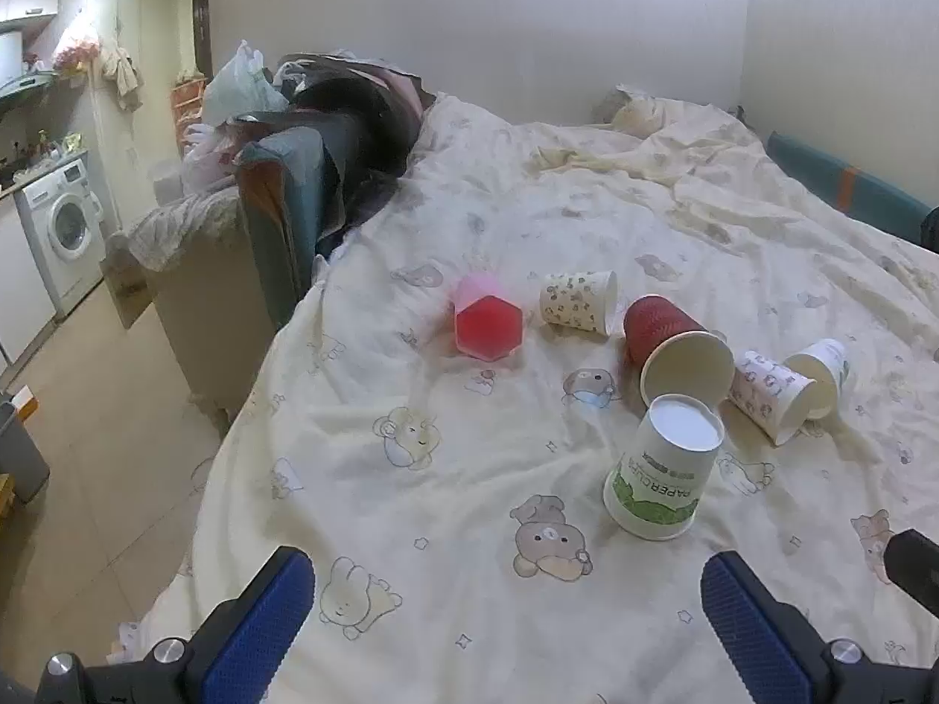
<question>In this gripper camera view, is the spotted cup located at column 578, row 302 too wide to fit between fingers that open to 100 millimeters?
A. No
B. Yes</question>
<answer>A.</answer>
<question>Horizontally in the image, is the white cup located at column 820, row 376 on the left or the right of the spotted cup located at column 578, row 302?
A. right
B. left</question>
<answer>A.</answer>
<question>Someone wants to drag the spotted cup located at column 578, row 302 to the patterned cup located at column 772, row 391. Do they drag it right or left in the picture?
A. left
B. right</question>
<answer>B.</answer>
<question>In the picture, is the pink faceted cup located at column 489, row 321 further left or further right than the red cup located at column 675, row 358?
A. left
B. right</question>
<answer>A.</answer>
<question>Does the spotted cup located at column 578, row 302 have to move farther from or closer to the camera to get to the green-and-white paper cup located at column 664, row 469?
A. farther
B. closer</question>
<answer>B.</answer>
